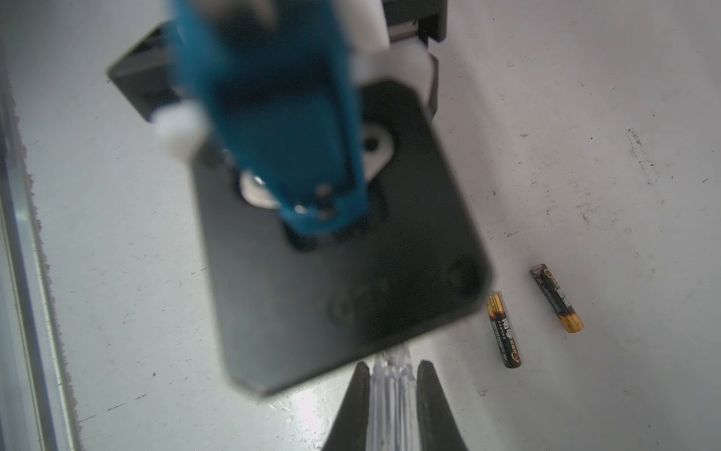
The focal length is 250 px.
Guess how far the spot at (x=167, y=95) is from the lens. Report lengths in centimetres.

About 7.7 centimetres from the camera.

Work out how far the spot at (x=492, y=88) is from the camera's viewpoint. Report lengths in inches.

Depth: 7.5 inches.

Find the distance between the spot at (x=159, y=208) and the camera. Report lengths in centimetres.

17.7 centimetres or so.

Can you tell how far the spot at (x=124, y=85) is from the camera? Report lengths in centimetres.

I'd estimate 7.2 centimetres.

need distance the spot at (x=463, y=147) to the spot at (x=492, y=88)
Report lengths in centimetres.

About 5.1 centimetres.

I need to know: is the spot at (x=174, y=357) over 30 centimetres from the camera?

no

